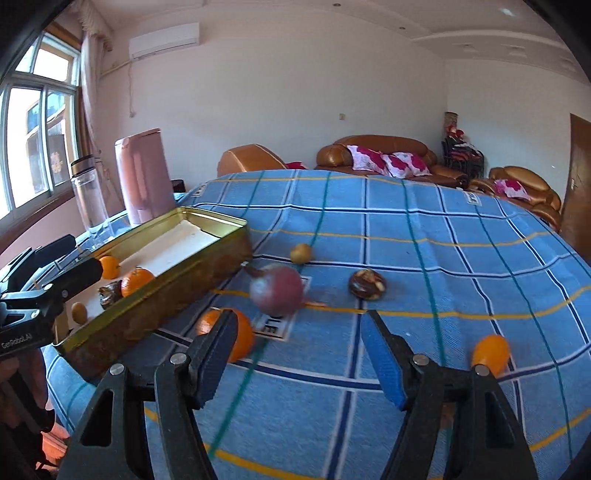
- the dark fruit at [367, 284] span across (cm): 3.8
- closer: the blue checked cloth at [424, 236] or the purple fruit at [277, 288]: purple fruit
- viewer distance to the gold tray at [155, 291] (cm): 18.8
